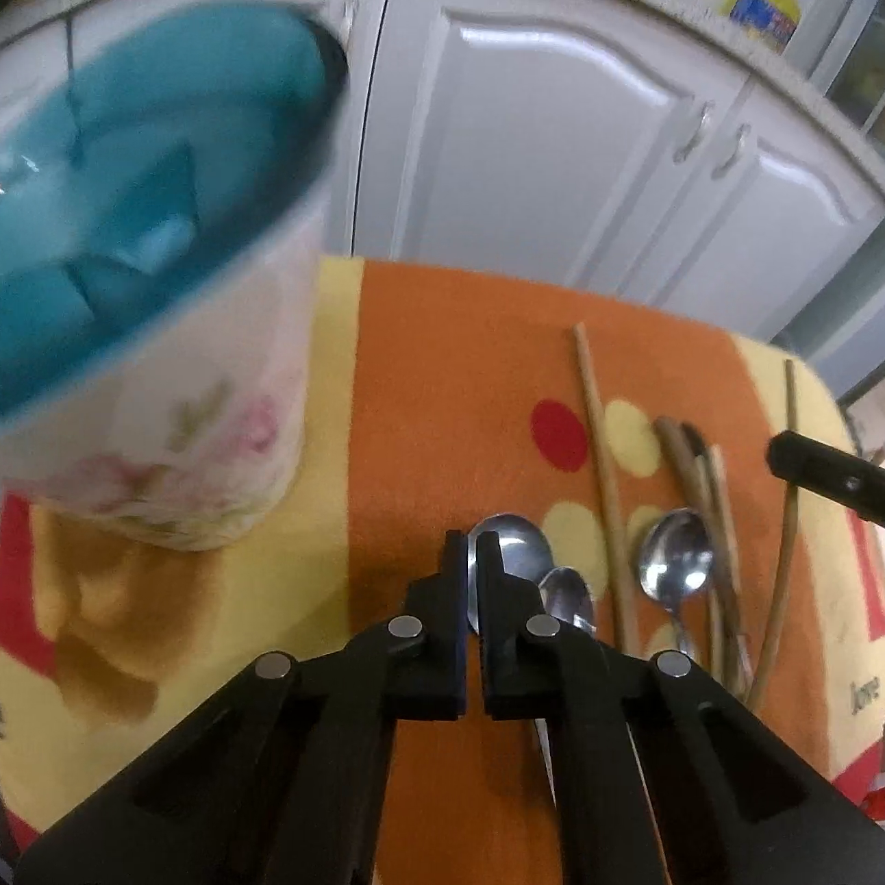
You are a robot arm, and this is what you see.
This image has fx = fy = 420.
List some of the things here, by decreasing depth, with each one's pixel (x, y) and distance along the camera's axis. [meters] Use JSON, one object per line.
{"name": "metal spoon", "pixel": [675, 557], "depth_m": 0.150}
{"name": "wooden chopstick", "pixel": [716, 659], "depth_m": 0.147}
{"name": "metal spoon", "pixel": [527, 553], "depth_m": 0.147}
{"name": "wooden chopstick", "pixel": [627, 629], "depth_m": 0.146}
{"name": "wooden chopstick", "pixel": [738, 682], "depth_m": 0.140}
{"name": "metal spoon", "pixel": [566, 596], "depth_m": 0.135}

